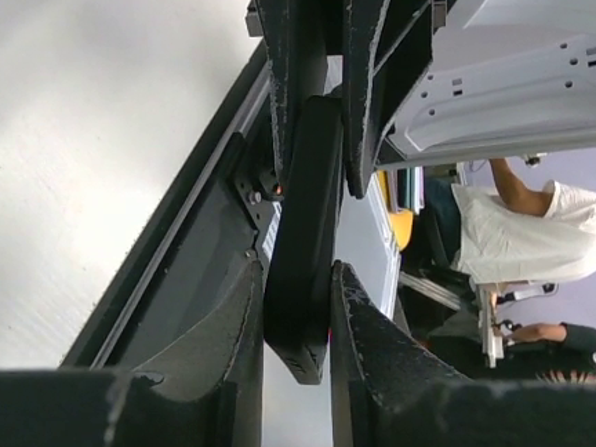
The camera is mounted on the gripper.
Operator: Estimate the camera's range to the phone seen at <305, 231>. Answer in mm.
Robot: 140 mm
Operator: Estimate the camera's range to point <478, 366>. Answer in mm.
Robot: 3231 mm
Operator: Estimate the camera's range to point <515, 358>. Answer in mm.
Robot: 3137 mm
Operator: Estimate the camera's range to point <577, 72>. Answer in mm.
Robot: 411 mm
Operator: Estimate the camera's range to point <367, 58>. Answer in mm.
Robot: 154 mm
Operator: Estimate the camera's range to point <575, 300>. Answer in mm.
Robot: 3949 mm
